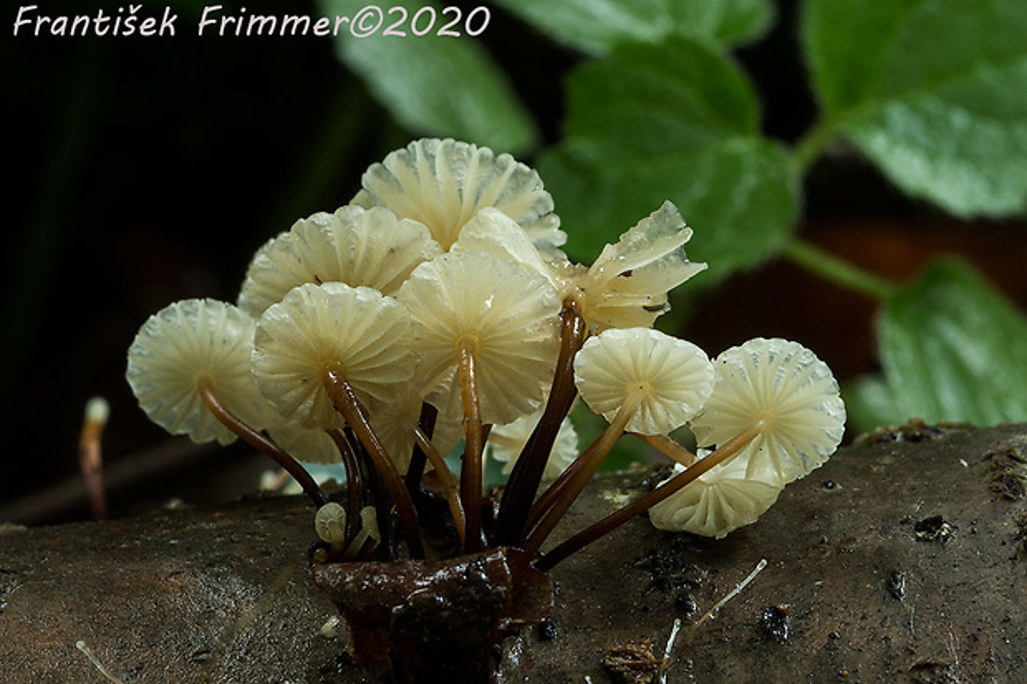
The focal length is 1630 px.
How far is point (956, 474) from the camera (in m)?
0.10
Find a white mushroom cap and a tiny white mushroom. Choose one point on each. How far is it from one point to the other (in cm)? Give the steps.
White mushroom cap: pixel (459, 189), depth ~ 9.7 cm
Tiny white mushroom: pixel (626, 401), depth ~ 9.0 cm
Difference in the image plane ~ 1.6 cm
Depth difference = 9.7 - 9.0 = 0.7 cm
Distance = sqrt(difference in the image plane**2 + depth difference**2) = sqrt(1.6**2 + 0.7**2) = 1.7 cm
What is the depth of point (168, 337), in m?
0.10
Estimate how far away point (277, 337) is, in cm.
8.9
